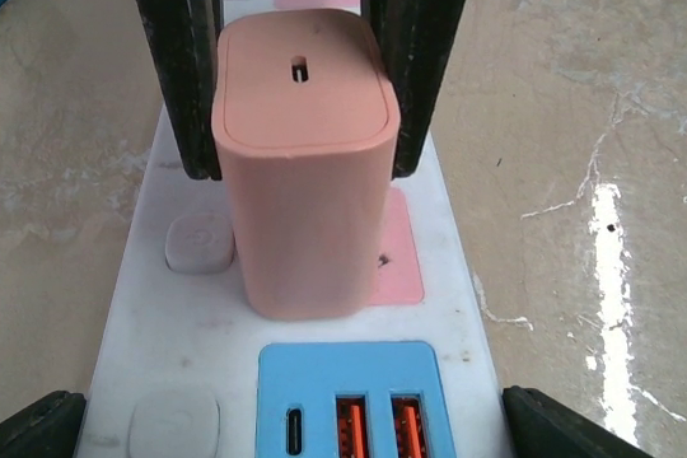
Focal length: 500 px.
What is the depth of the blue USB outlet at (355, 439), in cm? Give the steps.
Real size ≈ 3.3 cm
Edges: (256, 441), (452, 439)
Size in the image = sqrt((452 - 256)^2 + (441 - 439)^2) = 196 px
Depth = focal length * real size / size in the image = 500 * 3.3 / 196 = 8.4 cm
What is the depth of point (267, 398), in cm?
8.8
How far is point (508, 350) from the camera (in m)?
0.186
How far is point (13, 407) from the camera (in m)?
0.207
